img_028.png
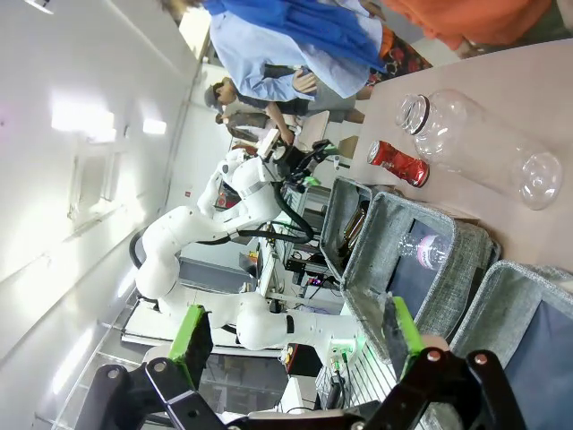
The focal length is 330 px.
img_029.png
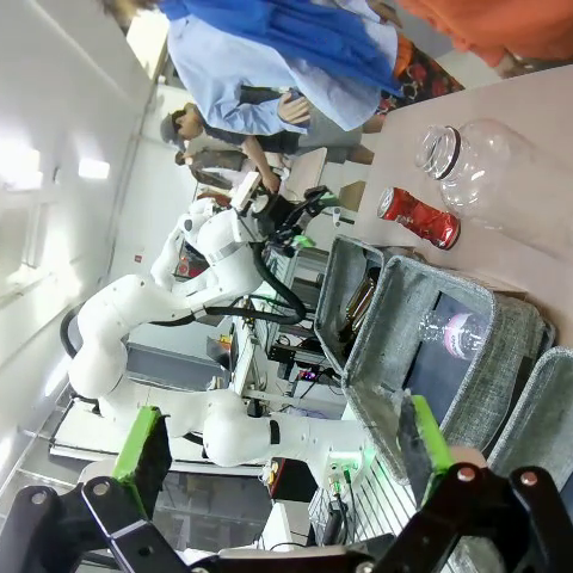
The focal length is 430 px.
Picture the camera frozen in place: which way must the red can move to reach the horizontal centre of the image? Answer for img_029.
left
